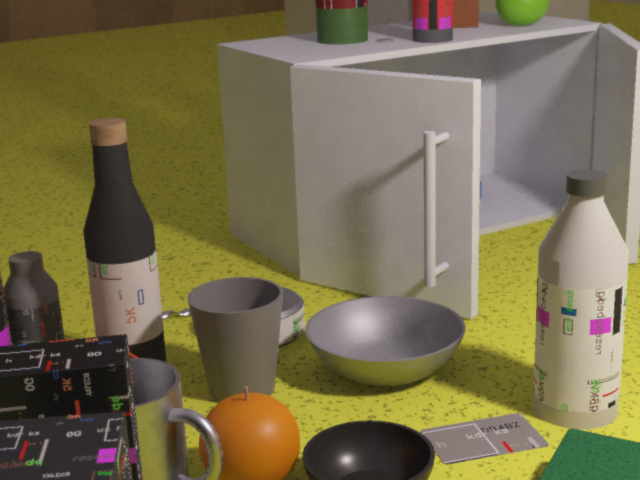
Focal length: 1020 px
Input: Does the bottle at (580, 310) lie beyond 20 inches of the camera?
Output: yes
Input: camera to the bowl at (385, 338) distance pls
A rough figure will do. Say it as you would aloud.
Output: thirty-eight inches
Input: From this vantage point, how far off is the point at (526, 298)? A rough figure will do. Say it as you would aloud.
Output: forty-two inches
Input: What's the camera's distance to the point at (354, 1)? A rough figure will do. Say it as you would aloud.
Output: forty-six inches
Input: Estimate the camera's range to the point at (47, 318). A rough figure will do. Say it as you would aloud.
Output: thirty-seven inches
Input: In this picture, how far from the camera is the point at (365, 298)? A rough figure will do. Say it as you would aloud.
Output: thirty-eight inches
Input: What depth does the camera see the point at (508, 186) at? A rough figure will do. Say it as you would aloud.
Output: fifty-six inches
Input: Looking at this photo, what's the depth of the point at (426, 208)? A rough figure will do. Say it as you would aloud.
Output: thirty-eight inches
